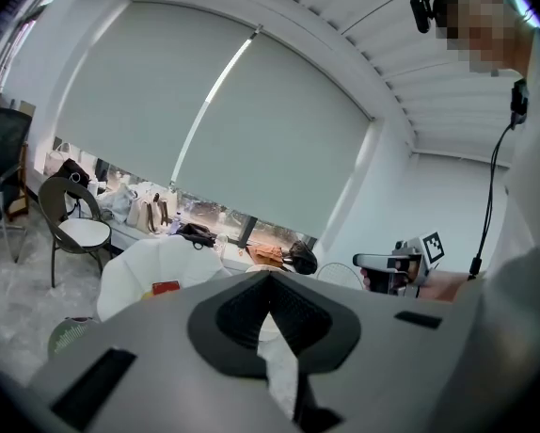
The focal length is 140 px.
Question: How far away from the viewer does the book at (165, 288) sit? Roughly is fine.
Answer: About 73 centimeters.

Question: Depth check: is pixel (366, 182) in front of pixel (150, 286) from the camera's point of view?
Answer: No.

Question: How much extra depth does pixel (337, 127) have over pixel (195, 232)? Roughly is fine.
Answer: About 31 centimeters.

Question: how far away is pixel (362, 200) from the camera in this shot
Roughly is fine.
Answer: About 151 centimeters.

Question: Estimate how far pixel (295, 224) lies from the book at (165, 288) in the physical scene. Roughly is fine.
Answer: About 132 centimeters.

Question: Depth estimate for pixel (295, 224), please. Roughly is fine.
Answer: About 156 centimeters.

